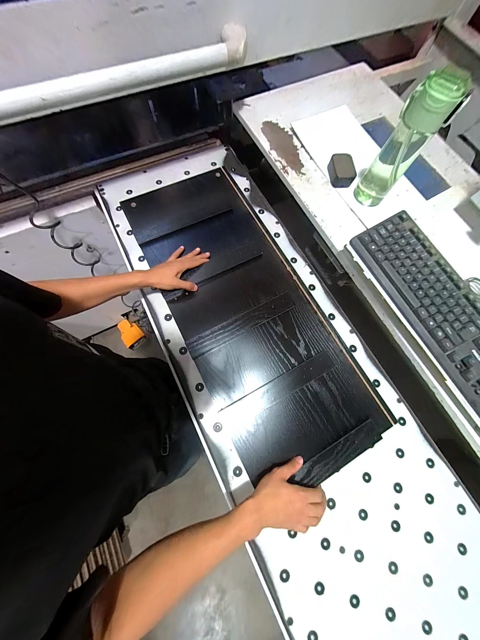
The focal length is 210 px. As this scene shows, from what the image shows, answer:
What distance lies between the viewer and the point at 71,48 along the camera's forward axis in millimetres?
420

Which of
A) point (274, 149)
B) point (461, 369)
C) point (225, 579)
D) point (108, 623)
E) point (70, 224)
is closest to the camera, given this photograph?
point (108, 623)

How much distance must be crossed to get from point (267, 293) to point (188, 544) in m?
0.513

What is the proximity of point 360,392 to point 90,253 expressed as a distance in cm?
102.5

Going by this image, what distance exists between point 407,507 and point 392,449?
109 mm

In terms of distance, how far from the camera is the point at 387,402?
50.8 cm

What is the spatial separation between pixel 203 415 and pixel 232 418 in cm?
6.7

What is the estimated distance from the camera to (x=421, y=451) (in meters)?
0.481

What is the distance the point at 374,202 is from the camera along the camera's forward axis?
0.536 metres

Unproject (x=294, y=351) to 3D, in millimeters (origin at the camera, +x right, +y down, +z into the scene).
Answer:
(140, 79, 524)

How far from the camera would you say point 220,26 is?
539 millimetres

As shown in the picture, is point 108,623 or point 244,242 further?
point 244,242

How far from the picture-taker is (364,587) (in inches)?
15.85

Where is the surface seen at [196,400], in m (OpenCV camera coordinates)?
(-0.104, 0.193, 0.493)

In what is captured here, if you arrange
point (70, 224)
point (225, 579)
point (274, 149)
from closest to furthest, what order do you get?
point (274, 149)
point (70, 224)
point (225, 579)

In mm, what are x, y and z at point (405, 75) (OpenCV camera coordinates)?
(631, -930, 782)

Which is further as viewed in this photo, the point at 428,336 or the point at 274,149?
the point at 274,149

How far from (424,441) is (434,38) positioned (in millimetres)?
1432

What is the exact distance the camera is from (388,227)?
445mm

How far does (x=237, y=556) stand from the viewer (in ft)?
3.377

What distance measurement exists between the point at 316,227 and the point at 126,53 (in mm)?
545

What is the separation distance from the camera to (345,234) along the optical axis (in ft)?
1.666

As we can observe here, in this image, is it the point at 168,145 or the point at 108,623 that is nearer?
the point at 108,623
